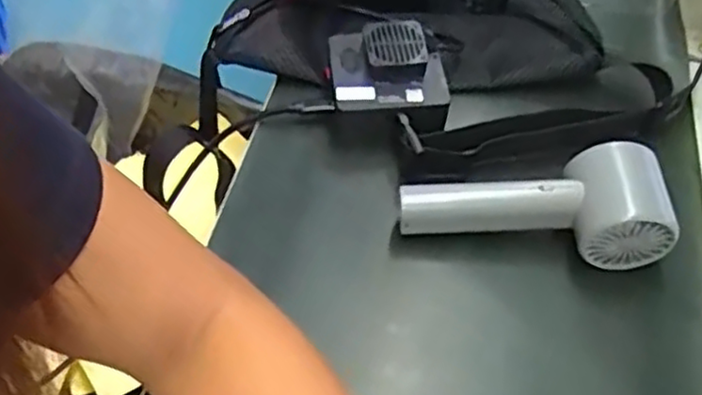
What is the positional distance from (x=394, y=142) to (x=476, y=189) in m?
0.074

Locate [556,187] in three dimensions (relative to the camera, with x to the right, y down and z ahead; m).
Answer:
(0.122, -0.006, 0.421)

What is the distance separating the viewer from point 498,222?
0.429 metres

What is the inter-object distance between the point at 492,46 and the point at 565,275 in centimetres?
19.2

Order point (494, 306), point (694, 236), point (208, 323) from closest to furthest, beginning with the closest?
1. point (208, 323)
2. point (494, 306)
3. point (694, 236)

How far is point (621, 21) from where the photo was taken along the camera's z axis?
607 mm

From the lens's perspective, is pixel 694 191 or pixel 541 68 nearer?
pixel 694 191

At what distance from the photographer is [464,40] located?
0.546 metres

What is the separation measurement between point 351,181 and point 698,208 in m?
0.228

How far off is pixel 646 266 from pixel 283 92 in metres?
0.275

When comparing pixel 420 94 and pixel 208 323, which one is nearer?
pixel 208 323

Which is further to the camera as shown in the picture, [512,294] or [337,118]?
[337,118]

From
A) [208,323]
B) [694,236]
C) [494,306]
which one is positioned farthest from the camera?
[694,236]

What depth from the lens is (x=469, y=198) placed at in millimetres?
424

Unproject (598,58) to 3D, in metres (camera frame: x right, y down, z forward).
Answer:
(0.182, -0.102, 0.523)

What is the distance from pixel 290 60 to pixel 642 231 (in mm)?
270

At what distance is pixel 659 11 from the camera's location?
0.583 m

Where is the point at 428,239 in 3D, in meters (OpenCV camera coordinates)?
(0.048, 0.026, 0.439)

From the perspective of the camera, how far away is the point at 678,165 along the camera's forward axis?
480 millimetres

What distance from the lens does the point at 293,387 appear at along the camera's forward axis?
0.318 m

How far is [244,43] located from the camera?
518 mm

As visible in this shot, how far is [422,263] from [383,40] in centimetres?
16.1

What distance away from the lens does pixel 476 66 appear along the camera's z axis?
53.8 cm
